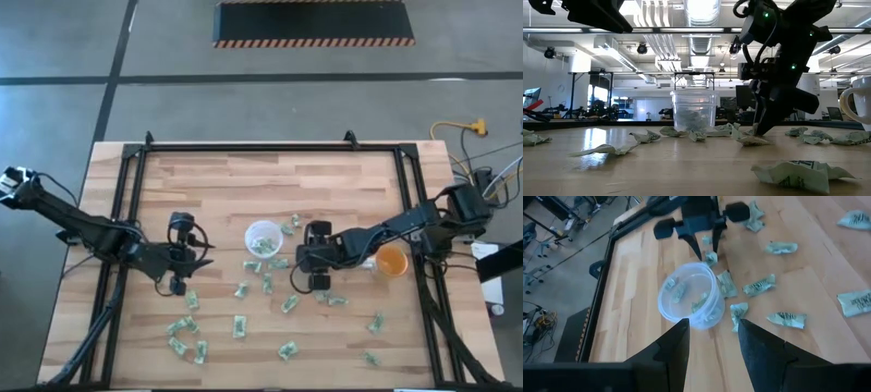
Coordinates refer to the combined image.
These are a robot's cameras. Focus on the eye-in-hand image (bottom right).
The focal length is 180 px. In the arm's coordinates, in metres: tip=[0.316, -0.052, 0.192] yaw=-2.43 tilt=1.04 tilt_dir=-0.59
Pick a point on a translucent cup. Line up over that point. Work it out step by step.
Translucent cup: pixel (690, 295)
Going straight down, the gripper lands at: (762, 380)
Offset right in the image ≈ -0.113 m
Offset up in the image ≈ 0.178 m
Image right, in the arm's axes = (cos(yaw), sin(yaw)) = (cos(-2.43), sin(-2.43)) = (-0.757, -0.653)
Image up, in the arm's axes = (-sin(yaw), cos(yaw)) = (0.653, -0.757)
Move = offset right * image right + offset up * image up = -0.113 * (-0.757, -0.653) + 0.178 * (0.653, -0.757) = (0.202, -0.061) m
Goal = tip + move = (0.316, -0.052) + (0.202, -0.061) = (0.518, -0.113) m
Distance to move = sqrt(0.202^2 + (-0.061)^2) = 0.211 m
Lined up before moving (within 0.02 m)? 0.211 >= 0.02, so no
